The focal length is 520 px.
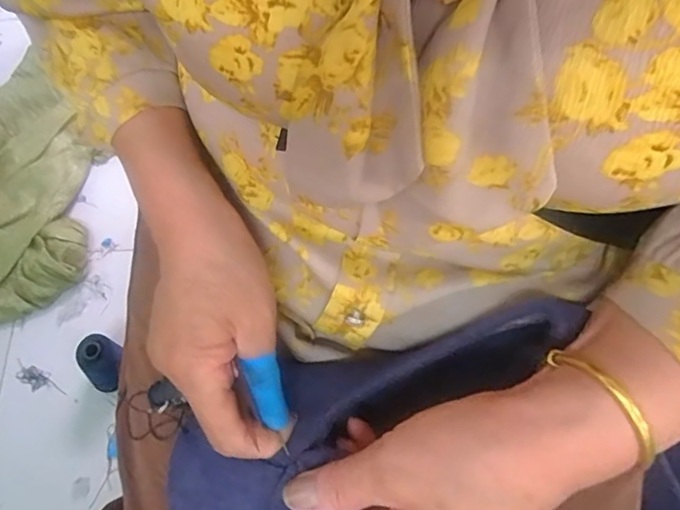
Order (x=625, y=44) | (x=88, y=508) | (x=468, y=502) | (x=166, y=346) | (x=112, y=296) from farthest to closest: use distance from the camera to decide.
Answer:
(x=112, y=296) > (x=88, y=508) > (x=166, y=346) > (x=468, y=502) > (x=625, y=44)

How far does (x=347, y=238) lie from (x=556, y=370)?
115mm

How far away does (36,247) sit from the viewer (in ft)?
2.567

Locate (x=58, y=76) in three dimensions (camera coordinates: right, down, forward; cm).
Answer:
(-17.7, -11.2, 29.4)

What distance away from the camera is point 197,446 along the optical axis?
0.278 meters

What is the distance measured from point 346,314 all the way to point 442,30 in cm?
15.8

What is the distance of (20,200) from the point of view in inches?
33.29

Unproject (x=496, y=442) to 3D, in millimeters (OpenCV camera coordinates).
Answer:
(58, 72, 229)

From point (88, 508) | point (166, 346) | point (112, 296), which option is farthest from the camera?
point (112, 296)

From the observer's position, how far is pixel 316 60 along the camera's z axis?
0.190 m

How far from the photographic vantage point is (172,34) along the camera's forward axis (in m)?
0.196

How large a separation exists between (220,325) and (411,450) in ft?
0.324

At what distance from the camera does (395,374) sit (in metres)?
0.298

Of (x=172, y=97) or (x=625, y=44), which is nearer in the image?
(x=625, y=44)

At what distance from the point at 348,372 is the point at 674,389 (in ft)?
0.479

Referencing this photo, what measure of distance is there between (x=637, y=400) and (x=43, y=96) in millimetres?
1089

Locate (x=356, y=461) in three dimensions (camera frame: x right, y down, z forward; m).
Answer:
(0.004, 0.091, 0.249)

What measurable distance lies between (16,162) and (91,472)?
0.571 m

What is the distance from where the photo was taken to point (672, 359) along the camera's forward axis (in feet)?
0.777

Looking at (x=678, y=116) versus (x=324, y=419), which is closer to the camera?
(x=678, y=116)

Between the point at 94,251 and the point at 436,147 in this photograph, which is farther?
the point at 94,251

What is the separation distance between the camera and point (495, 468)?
0.226m

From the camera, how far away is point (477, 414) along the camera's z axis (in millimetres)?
240
